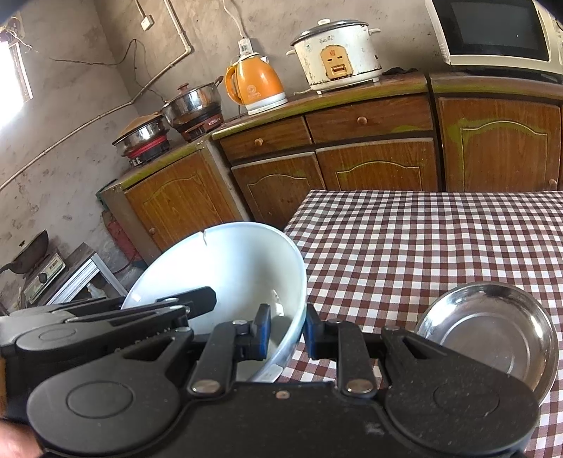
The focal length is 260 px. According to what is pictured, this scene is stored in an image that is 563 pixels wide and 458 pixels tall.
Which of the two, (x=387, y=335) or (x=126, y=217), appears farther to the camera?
(x=126, y=217)

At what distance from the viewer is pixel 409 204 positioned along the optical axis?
0.54 meters

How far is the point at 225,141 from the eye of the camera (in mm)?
904

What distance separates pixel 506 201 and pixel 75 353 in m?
0.68

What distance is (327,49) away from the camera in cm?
61.2

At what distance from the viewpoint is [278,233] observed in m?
0.15

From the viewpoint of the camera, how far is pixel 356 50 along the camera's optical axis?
1.983 ft

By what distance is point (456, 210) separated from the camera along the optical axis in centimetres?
46.1

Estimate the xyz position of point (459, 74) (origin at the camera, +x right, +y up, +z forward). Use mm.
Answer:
(483, 468, 477)

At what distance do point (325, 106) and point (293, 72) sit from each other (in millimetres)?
579

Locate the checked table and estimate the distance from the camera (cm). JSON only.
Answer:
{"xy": [440, 247], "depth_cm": 41.1}

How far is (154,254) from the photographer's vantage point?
118.4cm

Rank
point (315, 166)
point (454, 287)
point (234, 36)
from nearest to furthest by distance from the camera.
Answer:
1. point (454, 287)
2. point (315, 166)
3. point (234, 36)

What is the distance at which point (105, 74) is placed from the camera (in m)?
1.36

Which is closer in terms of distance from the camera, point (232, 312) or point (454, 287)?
point (232, 312)

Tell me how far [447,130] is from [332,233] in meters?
0.41

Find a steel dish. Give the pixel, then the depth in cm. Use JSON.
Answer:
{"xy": [493, 331], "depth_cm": 25.2}

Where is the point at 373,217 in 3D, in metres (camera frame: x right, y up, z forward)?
(0.198, 0.063, 0.544)

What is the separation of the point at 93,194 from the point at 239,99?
52.04 inches
